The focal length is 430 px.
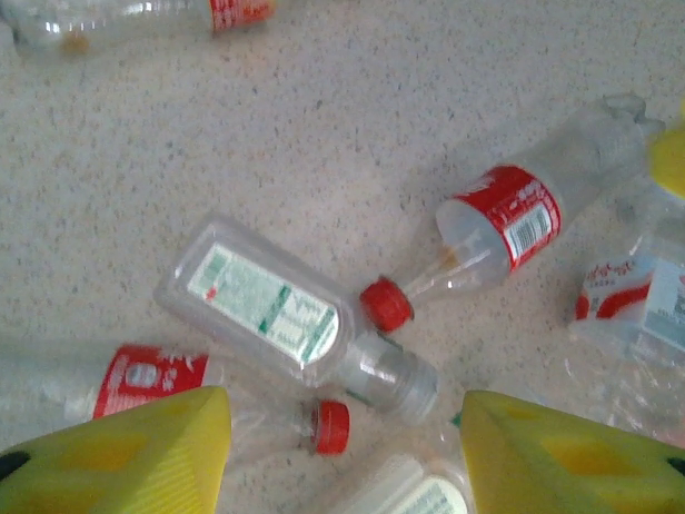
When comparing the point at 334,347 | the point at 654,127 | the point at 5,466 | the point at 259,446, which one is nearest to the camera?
the point at 5,466

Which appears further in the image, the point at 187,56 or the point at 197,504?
the point at 187,56

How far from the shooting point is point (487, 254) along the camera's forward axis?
0.25 meters

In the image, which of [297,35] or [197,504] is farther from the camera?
[297,35]

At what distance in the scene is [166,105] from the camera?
11.60 inches

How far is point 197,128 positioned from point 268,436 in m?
0.21

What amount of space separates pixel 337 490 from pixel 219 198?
198 millimetres

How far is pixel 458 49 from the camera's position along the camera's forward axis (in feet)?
1.13

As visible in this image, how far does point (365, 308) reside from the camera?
0.819 feet

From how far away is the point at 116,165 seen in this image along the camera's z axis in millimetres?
280

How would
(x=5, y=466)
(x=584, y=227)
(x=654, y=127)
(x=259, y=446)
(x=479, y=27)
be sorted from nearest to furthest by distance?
(x=5, y=466) → (x=259, y=446) → (x=654, y=127) → (x=584, y=227) → (x=479, y=27)

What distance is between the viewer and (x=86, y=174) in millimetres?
276

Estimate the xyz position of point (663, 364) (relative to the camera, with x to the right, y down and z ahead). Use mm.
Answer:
(188, 63, 253)

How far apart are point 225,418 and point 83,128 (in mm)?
268

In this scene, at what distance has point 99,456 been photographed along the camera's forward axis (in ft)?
0.23

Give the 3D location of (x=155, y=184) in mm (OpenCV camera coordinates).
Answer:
(-123, -48, 282)

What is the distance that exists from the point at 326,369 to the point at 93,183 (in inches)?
7.57

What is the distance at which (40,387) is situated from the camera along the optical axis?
0.20 meters

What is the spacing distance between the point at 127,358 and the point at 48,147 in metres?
0.16

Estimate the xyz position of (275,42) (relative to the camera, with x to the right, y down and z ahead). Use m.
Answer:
(-0.050, -0.160, 0.319)

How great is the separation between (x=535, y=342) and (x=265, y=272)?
20.0 centimetres

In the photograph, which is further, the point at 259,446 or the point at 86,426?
the point at 259,446

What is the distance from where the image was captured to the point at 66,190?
27.1 centimetres
